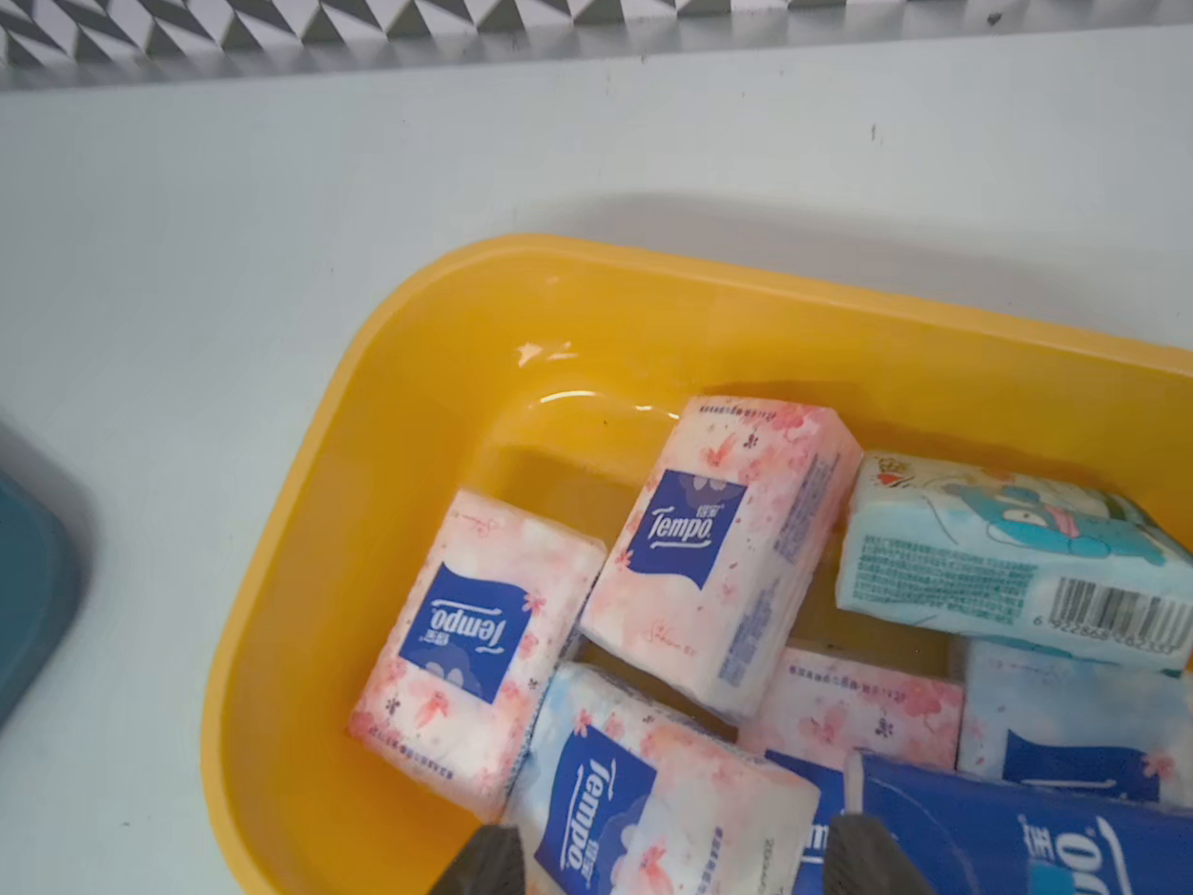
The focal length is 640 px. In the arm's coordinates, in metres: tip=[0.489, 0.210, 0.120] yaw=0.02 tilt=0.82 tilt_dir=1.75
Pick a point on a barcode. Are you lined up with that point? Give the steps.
Barcode: at (1124, 613)
Spot straight below the gripper: (674, 800)
Error right in the image ~ 0.097 m
Error up in the image ~ 0.035 m
Image right, in the arm's axes = (cos(yaw), sin(yaw)) = (cos(0.02), sin(0.02)) = (1.000, 0.020)
Image up, in the arm's axes = (-sin(yaw), cos(yaw)) = (-0.020, 1.000)
Move = error right * image right + error up * image up = 0.097 * (1.000, 0.020) + 0.035 * (-0.020, 1.000) = (0.096, 0.037) m
Goal = tip + move = (0.489, 0.210) + (0.096, 0.037) = (0.585, 0.247) m
Length of the move = sqrt(0.096**2 + 0.037**2) = 0.103 m
Lined up (within 0.02 m)? 0.103 >= 0.02, so no
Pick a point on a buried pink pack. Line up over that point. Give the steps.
Buried pink pack: at (849, 714)
Spot straight below the gripper: (674, 800)
Error right in the image ~ 0.041 m
Error up in the image ~ 0.016 m
Image right, in the arm's axes = (cos(yaw), sin(yaw)) = (cos(0.02), sin(0.02)) = (1.000, 0.020)
Image up, in the arm's axes = (-sin(yaw), cos(yaw)) = (-0.020, 1.000)
Move = error right * image right + error up * image up = 0.041 * (1.000, 0.020) + 0.016 * (-0.020, 1.000) = (0.041, 0.017) m
Goal = tip + move = (0.489, 0.210) + (0.041, 0.017) = (0.530, 0.227) m
Length of the move = sqrt(0.041**2 + 0.017**2) = 0.044 m
Already lined up (within 0.02 m)? 0.044 >= 0.02, so no
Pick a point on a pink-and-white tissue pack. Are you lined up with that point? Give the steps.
Pink-and-white tissue pack: at (651, 862)
Spot straight below the gripper: (674, 800)
Error right in the image ~ -0.005 m
Error up in the image ~ -0.012 m
Image right, in the arm's axes = (cos(yaw), sin(yaw)) = (cos(0.02), sin(0.02)) = (1.000, 0.020)
Image up, in the arm's axes = (-sin(yaw), cos(yaw)) = (-0.020, 1.000)
Move = error right * image right + error up * image up = -0.005 * (1.000, 0.020) + (-0.012) * (-0.020, 1.000) = (-0.005, -0.012) m
Goal = tip + move = (0.489, 0.210) + (-0.005, -0.012) = (0.484, 0.198) m
Length of the move = sqrt((-0.005)**2 + (-0.012)**2) = 0.013 m
Lined up (within 0.02 m)? 0.013 < 0.02, so yes
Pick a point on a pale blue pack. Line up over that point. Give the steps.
Pale blue pack: at (1077, 733)
Spot straight below the gripper: (674, 800)
Error right in the image ~ 0.088 m
Error up in the image ~ 0.012 m
Image right, in the arm's axes = (cos(yaw), sin(yaw)) = (cos(0.02), sin(0.02)) = (1.000, 0.020)
Image up, in the arm's axes = (-sin(yaw), cos(yaw)) = (-0.020, 1.000)
Move = error right * image right + error up * image up = 0.088 * (1.000, 0.020) + 0.012 * (-0.020, 1.000) = (0.088, 0.014) m
Goal = tip + move = (0.489, 0.210) + (0.088, 0.014) = (0.577, 0.224) m
Length of the move = sqrt(0.088**2 + 0.014**2) = 0.089 m
Already lined up (within 0.02 m)? 0.089 >= 0.02, so no
